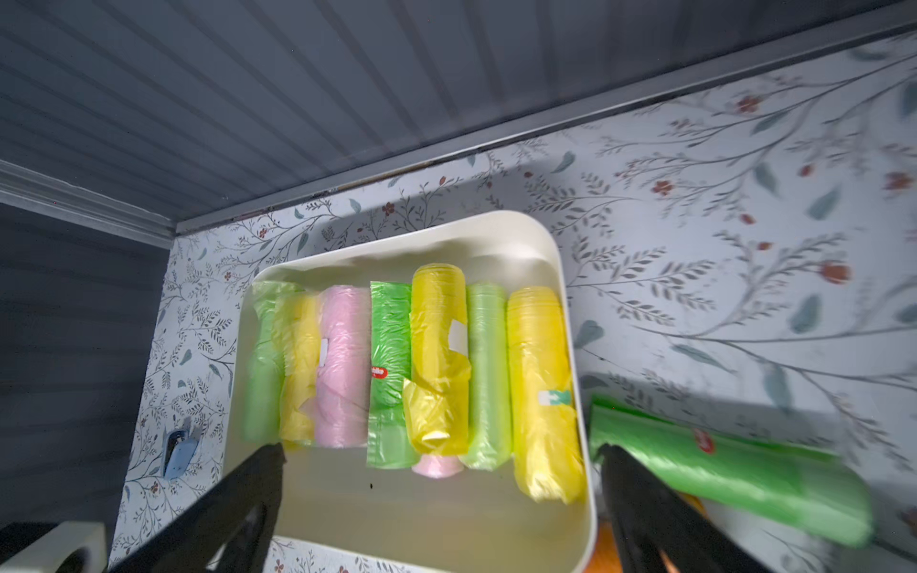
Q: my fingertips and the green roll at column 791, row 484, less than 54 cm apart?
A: Yes
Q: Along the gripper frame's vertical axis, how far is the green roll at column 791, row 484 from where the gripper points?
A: 10.7 cm down
